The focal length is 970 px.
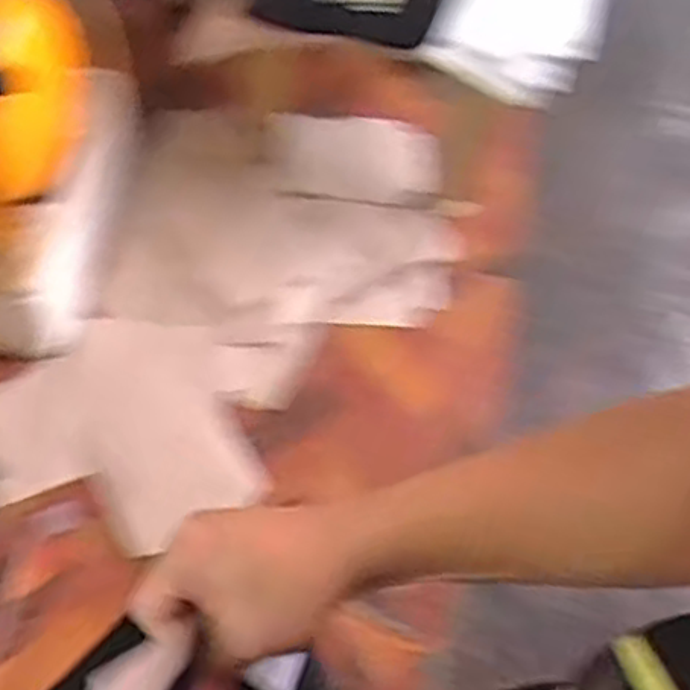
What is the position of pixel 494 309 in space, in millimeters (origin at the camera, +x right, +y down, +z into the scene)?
(246, -61, 1664)

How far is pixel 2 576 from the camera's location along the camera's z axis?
1.377 m

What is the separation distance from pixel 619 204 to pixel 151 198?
0.813 m

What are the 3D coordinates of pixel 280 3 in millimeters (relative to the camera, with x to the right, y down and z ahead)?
(-93, -488, 1366)

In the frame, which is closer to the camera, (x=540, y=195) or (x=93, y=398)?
(x=93, y=398)

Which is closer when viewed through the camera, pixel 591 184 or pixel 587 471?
pixel 587 471

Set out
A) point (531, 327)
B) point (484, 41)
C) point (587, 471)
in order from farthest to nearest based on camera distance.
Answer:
1. point (531, 327)
2. point (484, 41)
3. point (587, 471)

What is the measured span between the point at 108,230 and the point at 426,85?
0.632 meters

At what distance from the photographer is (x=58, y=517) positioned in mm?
1425

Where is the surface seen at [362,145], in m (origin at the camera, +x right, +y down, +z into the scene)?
(0.029, -0.359, 1.742)

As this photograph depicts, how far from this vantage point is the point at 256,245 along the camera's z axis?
163.3 centimetres

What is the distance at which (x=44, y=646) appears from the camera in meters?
1.400

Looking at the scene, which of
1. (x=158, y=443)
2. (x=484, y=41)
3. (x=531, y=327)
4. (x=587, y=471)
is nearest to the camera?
(x=587, y=471)

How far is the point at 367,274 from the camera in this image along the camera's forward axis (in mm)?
1681

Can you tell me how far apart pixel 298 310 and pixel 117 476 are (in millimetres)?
404

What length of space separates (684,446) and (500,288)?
1.231 meters

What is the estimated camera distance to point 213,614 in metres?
0.482

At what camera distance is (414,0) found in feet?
4.498

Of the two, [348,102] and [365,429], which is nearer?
[365,429]

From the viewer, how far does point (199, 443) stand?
1.421 m

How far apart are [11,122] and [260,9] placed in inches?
15.50

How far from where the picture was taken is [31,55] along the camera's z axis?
134.3cm

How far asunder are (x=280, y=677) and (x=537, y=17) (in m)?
1.083
